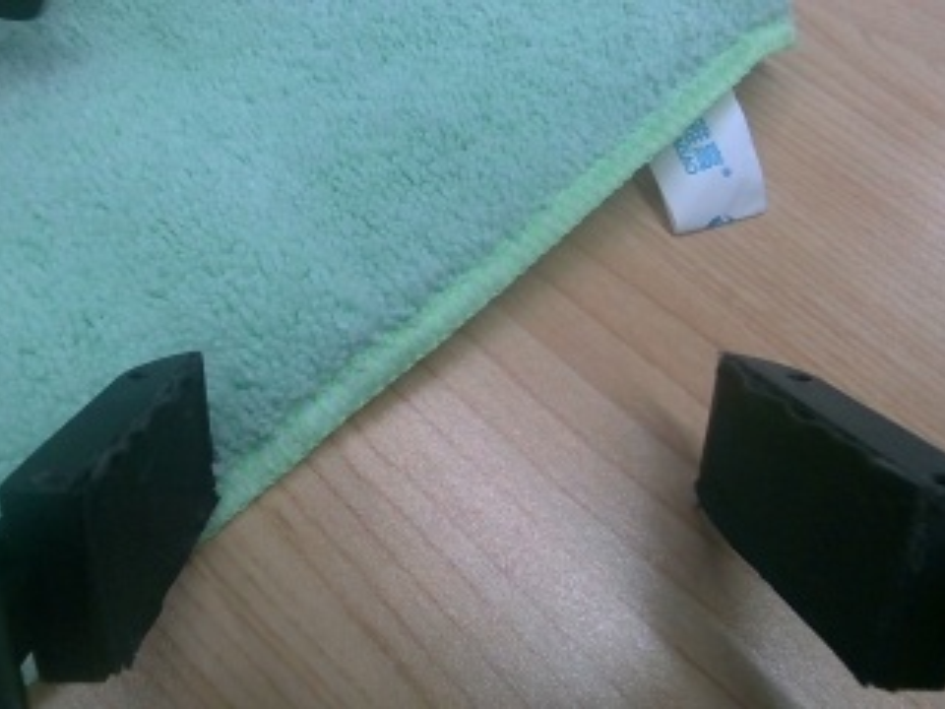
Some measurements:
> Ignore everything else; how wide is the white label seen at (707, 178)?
Probably around 2.0 cm.
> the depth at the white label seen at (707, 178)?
It's about 12.5 cm away.
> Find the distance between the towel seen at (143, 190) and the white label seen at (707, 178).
Approximately 10.5 cm.
